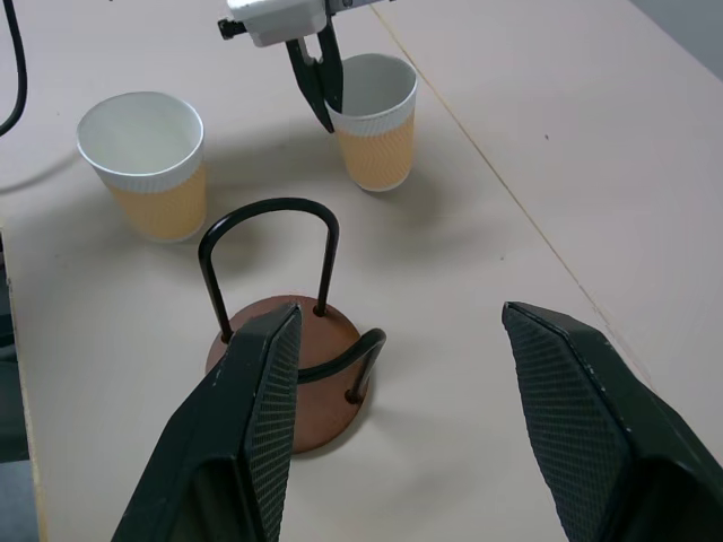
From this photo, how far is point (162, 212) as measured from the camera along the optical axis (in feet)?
0.986

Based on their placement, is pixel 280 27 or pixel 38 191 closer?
pixel 280 27

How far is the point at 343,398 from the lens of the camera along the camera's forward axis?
29.1cm

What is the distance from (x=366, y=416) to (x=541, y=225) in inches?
9.13

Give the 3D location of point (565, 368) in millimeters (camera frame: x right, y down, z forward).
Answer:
(35, 17, 75)

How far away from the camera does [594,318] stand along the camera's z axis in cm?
35.4

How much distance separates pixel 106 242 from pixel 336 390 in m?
0.206

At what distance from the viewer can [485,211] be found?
39.4 cm

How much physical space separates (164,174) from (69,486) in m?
0.190

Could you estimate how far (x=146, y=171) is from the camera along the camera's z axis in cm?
32.7

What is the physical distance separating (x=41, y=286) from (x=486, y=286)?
32.9 centimetres

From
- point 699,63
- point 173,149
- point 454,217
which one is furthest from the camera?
point 699,63

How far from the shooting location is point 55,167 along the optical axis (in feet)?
1.189

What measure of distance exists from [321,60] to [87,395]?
0.270m

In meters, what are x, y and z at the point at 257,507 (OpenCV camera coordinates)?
(-0.014, 0.034, 0.064)

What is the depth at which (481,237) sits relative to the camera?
14.93 inches

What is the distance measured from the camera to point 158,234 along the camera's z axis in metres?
0.326

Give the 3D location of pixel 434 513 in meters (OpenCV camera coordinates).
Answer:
(0.048, 0.148, 0.269)

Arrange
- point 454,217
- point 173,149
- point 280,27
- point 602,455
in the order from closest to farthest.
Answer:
1. point 602,455
2. point 280,27
3. point 173,149
4. point 454,217

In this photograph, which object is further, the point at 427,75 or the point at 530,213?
the point at 427,75

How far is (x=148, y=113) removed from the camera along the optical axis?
307mm

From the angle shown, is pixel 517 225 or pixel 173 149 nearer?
pixel 173 149

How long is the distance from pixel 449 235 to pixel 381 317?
10.0 centimetres
